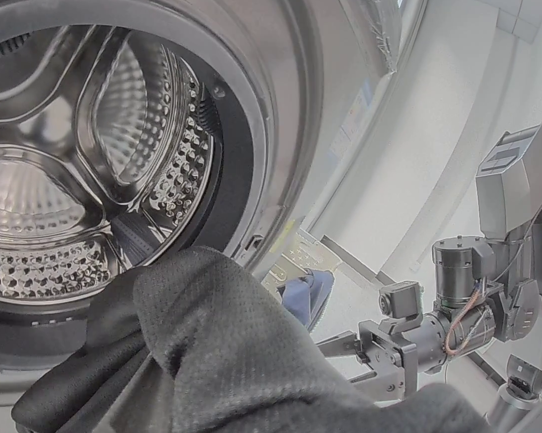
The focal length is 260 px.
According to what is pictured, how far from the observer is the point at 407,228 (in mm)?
2120

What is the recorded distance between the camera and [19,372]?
14.1 cm

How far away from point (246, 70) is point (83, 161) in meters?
0.351

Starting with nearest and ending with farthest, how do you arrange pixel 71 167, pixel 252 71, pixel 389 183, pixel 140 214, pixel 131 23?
pixel 131 23 < pixel 252 71 < pixel 71 167 < pixel 140 214 < pixel 389 183

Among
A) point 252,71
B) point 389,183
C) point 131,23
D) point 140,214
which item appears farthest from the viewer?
point 389,183

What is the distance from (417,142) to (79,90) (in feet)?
7.521

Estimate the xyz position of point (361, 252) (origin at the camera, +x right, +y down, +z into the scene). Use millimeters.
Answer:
(791, 305, 2292)

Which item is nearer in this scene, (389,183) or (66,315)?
(66,315)

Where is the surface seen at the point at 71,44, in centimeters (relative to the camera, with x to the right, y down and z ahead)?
(-25.9, -24.7, 24.0)

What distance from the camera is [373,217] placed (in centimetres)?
220.4

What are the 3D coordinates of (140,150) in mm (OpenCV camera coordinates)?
(-250, -132, 451)

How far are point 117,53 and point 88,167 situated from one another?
0.665ft

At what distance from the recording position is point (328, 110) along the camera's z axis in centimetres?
26.9

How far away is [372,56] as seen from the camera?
0.933 ft

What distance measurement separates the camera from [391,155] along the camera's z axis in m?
2.087

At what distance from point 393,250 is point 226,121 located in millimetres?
2291

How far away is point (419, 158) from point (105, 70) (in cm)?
225.3

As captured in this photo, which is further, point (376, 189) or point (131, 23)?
point (376, 189)

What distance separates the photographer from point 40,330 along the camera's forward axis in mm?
182

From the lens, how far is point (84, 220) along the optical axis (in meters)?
0.418

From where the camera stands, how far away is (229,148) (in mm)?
239

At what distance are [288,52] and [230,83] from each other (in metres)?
0.066

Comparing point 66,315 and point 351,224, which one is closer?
point 66,315
